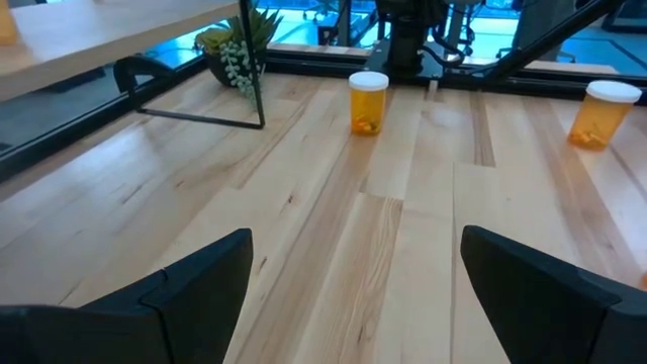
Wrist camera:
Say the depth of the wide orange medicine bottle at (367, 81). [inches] 14.7
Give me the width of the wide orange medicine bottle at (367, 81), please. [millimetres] 39
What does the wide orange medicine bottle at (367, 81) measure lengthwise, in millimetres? 75
